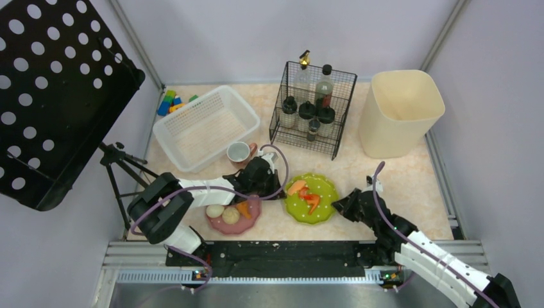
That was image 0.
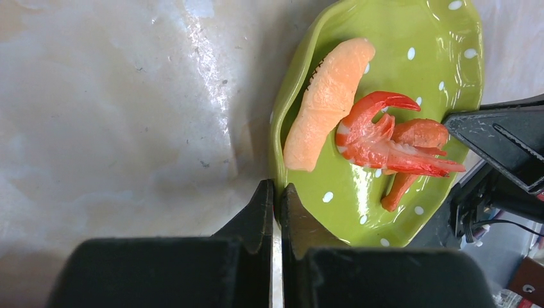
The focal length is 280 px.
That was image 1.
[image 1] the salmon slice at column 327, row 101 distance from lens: 13.7 centimeters
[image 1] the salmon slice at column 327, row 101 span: 7.3 centimeters
